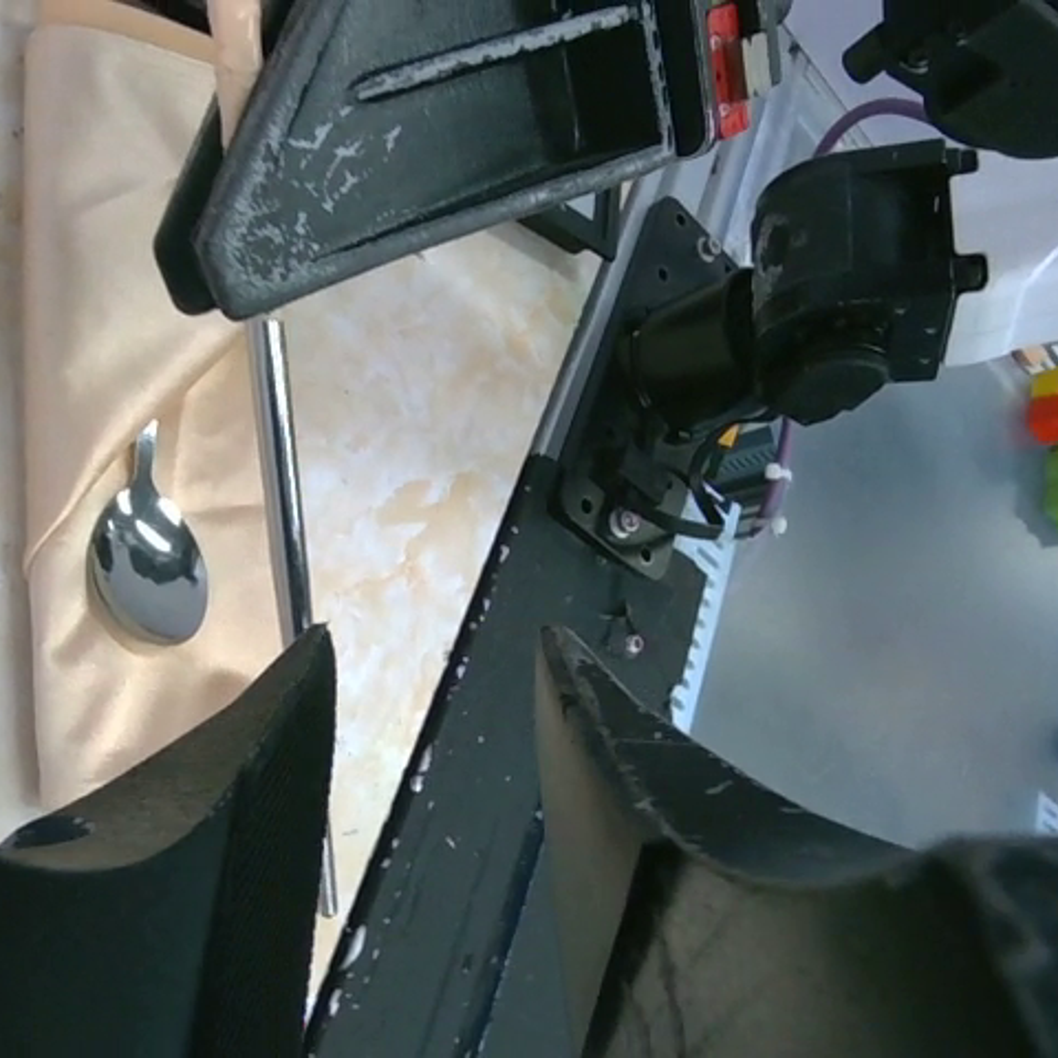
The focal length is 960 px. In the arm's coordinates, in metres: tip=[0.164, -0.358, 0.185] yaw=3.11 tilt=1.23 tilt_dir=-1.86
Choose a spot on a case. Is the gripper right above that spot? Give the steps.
Case: at (87, 419)
Going straight down, the gripper lands at: (121, 718)
Error right in the picture ≈ -0.019 m
Error up in the picture ≈ 0.084 m
Picture right, in the arm's axes = (cos(yaw), sin(yaw)) = (cos(3.11), sin(3.11)) = (-1.000, 0.032)
Picture up, in the arm's axes = (-sin(yaw), cos(yaw)) = (-0.032, -1.000)
Move = error right × picture right + error up × picture up = -0.019 × (-1.000, 0.032) + 0.084 × (-0.032, -1.000) = (0.016, -0.085) m
Goal = tip + move = (0.164, -0.358) + (0.016, -0.085) = (0.180, -0.443) m
Distance to move = √(0.016² + (-0.085)²) = 0.086 m
Lined up (within 0.02 m)? 0.086 ≥ 0.02, so no
